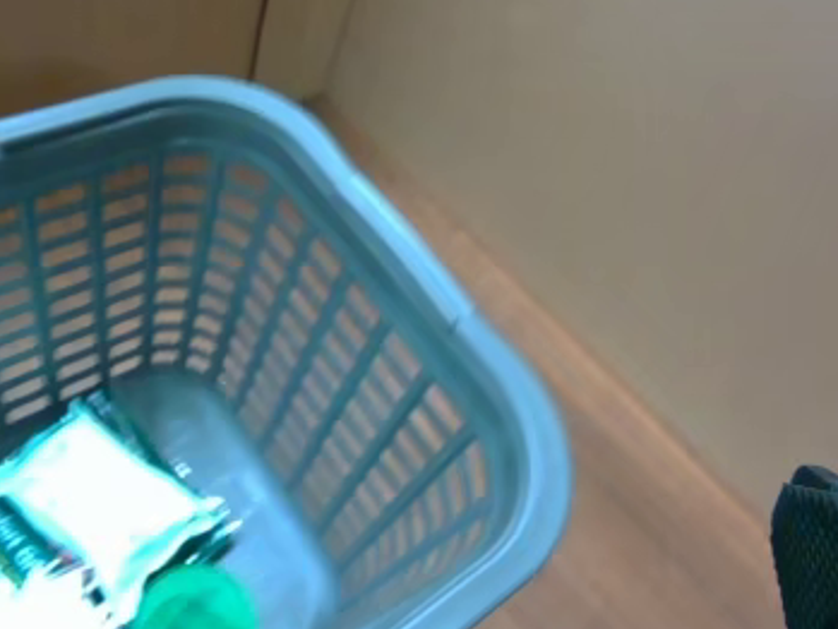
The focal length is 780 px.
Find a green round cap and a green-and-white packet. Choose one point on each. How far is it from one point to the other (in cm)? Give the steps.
Green round cap: at (190, 625), depth ≈ 44.9 cm
Green-and-white packet: at (94, 512), depth ≈ 46.6 cm
Difference in the image plane ≈ 8.6 cm
Depth difference = 46.6 - 44.9 = 1.7 cm
Straight-line distance = √(difference in the image plane² + depth difference²) = √(8.6² + 1.7²) = 8.8 cm
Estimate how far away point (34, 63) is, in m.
0.613
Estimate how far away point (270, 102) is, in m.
0.410
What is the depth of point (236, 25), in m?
0.727
